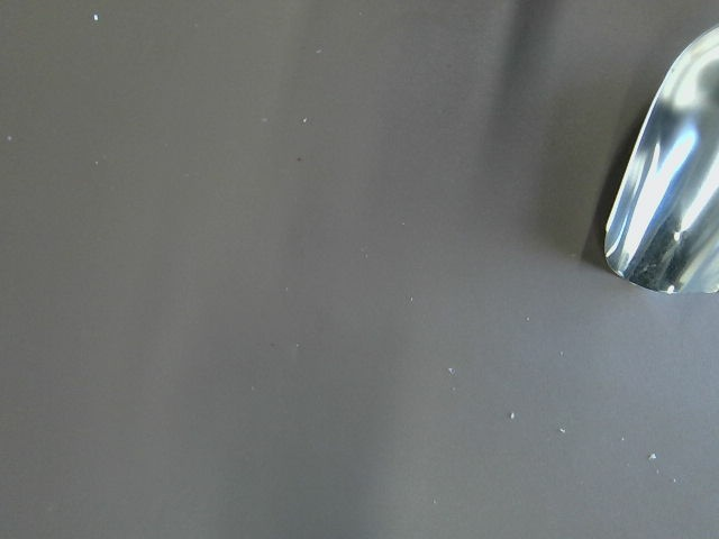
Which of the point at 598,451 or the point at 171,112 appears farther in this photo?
the point at 171,112

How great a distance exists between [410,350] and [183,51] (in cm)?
22.6

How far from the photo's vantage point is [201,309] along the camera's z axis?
30.6 cm

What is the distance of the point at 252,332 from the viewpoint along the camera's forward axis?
0.998ft

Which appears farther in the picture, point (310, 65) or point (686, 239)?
point (310, 65)

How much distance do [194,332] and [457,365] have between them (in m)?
0.154

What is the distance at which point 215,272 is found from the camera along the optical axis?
0.307 m

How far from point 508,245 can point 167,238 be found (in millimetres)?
200

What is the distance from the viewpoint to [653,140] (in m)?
0.271

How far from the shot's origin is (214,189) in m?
0.309

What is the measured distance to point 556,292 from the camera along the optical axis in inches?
11.71

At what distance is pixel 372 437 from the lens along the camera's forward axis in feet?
0.978

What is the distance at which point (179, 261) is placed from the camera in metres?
0.308

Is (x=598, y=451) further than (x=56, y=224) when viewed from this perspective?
No

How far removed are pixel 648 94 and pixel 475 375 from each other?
191 mm

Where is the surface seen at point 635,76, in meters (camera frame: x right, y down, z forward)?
(0.159, -0.111, 0.301)

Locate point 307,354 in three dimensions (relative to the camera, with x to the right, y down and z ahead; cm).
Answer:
(-3.1, 5.0, 30.2)

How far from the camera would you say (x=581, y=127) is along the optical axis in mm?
301

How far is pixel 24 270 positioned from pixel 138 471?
0.139 meters

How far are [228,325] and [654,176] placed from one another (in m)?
0.249

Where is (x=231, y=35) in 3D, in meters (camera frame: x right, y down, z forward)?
(-0.078, -0.140, 0.314)
